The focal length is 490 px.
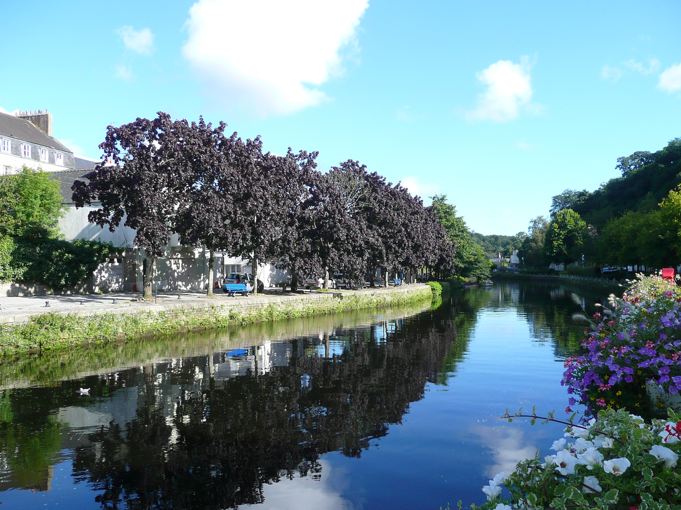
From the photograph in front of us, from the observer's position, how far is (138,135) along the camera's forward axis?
1988 cm

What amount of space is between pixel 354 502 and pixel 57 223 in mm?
31378

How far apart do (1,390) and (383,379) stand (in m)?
7.86

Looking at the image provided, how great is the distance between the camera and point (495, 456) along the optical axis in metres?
6.60

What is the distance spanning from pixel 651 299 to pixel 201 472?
7.56 m

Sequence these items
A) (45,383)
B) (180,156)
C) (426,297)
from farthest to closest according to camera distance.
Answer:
(426,297)
(180,156)
(45,383)

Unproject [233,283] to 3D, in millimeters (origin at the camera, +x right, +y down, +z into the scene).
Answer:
(-6678, 1800, 30779)

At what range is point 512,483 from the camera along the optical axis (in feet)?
8.26

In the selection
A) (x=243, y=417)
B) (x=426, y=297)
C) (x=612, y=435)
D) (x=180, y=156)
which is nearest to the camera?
(x=612, y=435)

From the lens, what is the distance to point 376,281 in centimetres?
5016

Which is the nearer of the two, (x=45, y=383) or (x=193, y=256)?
(x=45, y=383)

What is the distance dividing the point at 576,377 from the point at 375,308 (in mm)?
25919

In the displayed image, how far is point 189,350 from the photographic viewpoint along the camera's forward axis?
14.8m

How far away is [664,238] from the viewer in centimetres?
3988

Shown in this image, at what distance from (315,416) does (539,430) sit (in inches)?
144

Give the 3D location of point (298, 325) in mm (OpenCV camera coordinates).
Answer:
(-1841, 3113, 21550)

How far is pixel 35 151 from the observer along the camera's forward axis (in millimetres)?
48995

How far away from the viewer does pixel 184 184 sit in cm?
2142

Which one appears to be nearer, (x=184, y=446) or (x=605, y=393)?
(x=605, y=393)

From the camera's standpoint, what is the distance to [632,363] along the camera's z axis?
5.06 metres

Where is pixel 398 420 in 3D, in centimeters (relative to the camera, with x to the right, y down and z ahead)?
(98, 280, 821)

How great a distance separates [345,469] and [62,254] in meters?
25.6

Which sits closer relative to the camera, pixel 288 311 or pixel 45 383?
pixel 45 383
